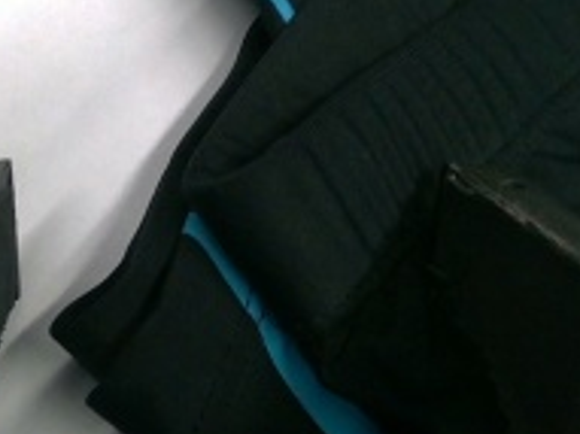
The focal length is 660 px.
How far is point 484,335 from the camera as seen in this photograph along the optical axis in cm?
9.0

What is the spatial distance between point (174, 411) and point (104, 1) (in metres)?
0.091

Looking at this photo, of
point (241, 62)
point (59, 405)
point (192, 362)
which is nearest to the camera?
point (192, 362)

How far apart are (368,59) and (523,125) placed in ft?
0.083

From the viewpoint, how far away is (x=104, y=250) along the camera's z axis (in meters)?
0.114

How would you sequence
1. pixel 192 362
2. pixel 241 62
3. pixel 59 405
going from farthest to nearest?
1. pixel 241 62
2. pixel 59 405
3. pixel 192 362

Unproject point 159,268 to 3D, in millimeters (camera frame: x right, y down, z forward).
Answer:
(-17, 7, 84)

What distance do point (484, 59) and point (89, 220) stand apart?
7.0 cm

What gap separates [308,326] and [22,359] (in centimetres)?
4.9

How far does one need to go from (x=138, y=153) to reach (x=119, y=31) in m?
0.029

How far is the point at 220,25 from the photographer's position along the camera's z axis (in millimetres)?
139

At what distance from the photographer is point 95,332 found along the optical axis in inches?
3.16

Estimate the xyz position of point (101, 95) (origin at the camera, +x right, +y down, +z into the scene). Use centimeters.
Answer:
(-3.7, -2.4, 12.5)

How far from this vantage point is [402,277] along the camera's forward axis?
3.75 inches

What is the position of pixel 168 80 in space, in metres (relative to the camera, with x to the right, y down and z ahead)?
(-0.025, -0.028, 0.130)

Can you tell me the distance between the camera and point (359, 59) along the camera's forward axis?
10.0 cm

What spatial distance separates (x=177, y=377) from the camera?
80 millimetres

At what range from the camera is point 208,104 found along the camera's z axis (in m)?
0.121

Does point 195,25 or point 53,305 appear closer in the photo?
point 53,305

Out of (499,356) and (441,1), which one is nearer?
(499,356)

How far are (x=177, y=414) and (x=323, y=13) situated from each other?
0.060 m

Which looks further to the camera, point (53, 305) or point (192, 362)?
point (53, 305)

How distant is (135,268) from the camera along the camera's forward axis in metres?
0.083
